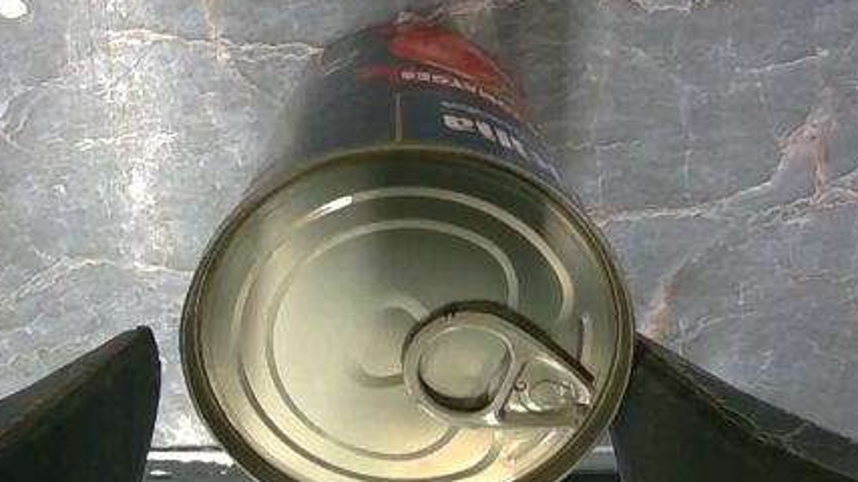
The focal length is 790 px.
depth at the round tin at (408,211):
12.1 centimetres.
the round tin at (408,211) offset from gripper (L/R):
0.5 centimetres to the right.
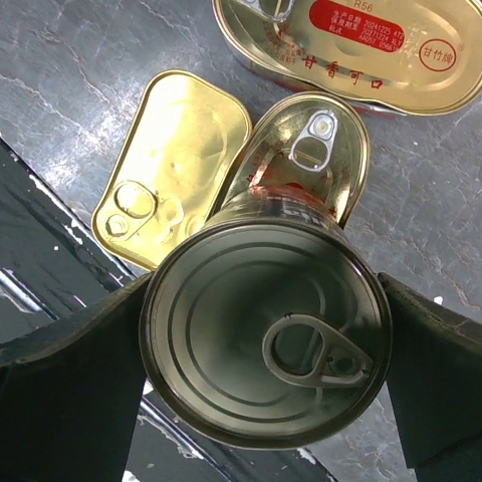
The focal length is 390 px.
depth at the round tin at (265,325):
11.2 centimetres.
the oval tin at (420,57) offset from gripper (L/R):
8.0 centimetres to the right.
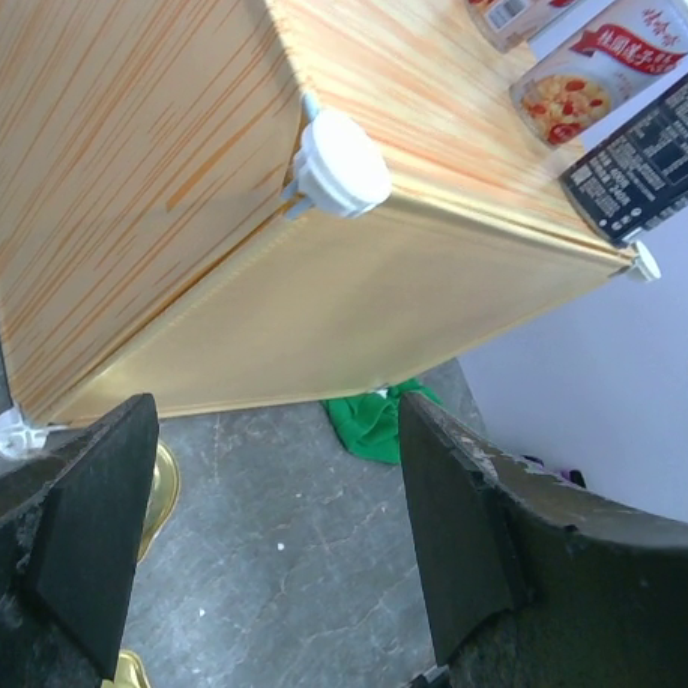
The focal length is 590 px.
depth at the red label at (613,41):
40.3 centimetres.
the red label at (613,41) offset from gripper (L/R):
23.4 centimetres to the right.
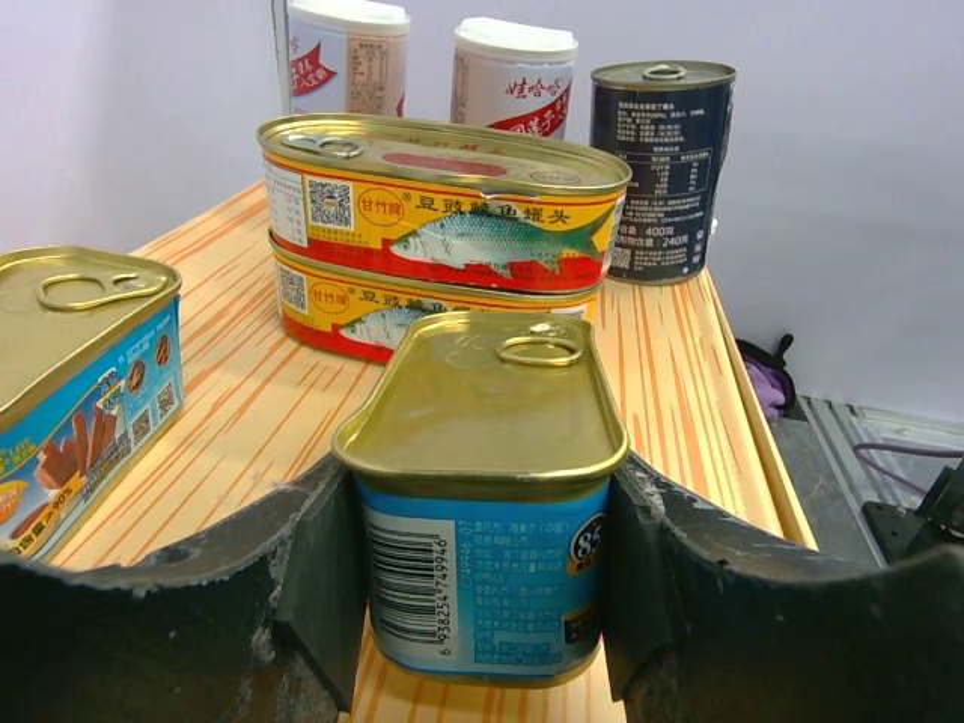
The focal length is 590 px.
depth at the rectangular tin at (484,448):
10.2 centimetres.
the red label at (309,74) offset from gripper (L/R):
9.4 centimetres to the left.
